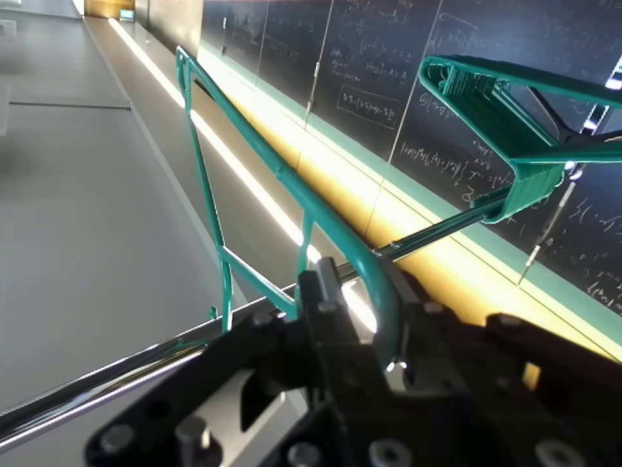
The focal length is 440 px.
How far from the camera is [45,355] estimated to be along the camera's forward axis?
1.849 metres

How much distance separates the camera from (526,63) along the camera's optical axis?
203.8 centimetres

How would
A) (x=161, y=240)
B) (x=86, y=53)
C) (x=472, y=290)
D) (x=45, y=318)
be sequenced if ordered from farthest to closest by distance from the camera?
(x=86, y=53) > (x=161, y=240) > (x=472, y=290) > (x=45, y=318)

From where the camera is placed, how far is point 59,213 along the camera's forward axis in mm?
2750

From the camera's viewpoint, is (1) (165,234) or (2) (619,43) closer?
(2) (619,43)

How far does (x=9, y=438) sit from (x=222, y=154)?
382.8 cm

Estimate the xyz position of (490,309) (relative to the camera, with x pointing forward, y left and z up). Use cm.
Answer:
(230.7, -88.1, -37.8)

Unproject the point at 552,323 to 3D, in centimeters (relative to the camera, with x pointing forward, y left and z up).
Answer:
(205.1, -104.5, -39.1)

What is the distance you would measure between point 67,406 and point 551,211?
208.6cm

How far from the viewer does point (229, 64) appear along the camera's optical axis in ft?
16.177

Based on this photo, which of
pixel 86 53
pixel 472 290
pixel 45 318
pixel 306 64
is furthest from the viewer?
pixel 86 53

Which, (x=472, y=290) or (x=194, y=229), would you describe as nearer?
(x=472, y=290)

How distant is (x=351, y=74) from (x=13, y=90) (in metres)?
3.650

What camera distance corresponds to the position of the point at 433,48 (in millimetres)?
2462

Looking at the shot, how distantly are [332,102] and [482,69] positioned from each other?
264.2 cm

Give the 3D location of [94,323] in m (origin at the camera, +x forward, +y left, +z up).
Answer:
(2.066, 1.051, -0.438)

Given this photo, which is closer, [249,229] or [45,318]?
[45,318]

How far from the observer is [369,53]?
2.907m

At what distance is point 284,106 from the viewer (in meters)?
3.949

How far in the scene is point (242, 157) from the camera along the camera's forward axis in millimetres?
3946

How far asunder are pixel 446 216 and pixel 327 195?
1.185m

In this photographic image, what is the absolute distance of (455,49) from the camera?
2.348 metres

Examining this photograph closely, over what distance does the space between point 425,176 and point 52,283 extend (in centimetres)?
212.6
